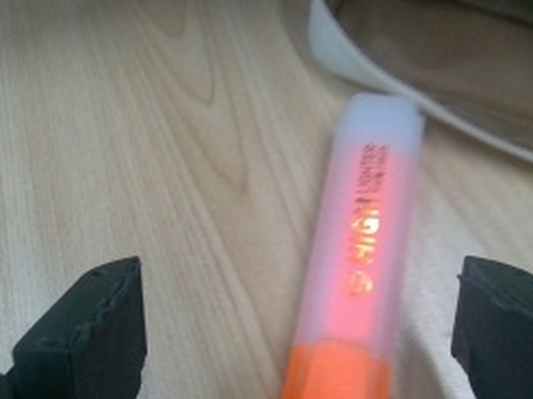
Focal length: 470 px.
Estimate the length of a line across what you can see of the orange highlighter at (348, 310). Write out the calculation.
Physical span ≈ 2.4 cm
Edges: (302, 304), (397, 317)
Span in pixels = sqrt((397 - 302)^2 + (317 - 304)^2) = 96 px
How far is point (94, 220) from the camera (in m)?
0.15
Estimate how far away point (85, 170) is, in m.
0.16
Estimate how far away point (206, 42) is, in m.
0.18
